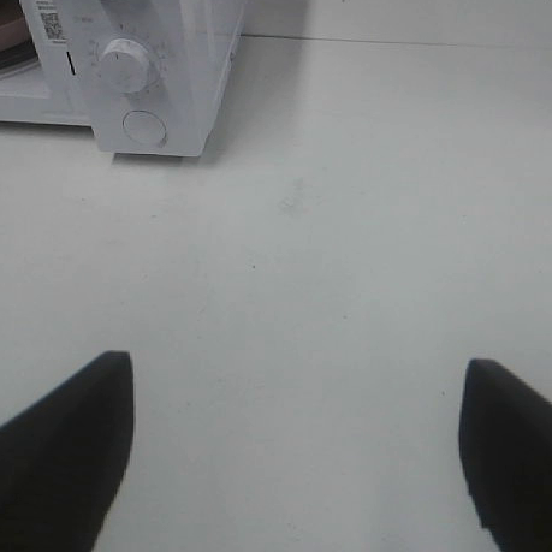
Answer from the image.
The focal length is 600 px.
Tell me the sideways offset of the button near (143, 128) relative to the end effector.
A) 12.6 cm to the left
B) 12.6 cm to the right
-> A
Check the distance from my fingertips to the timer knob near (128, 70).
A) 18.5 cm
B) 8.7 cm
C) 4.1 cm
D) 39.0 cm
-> D
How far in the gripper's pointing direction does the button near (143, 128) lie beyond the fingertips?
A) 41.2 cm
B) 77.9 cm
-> A
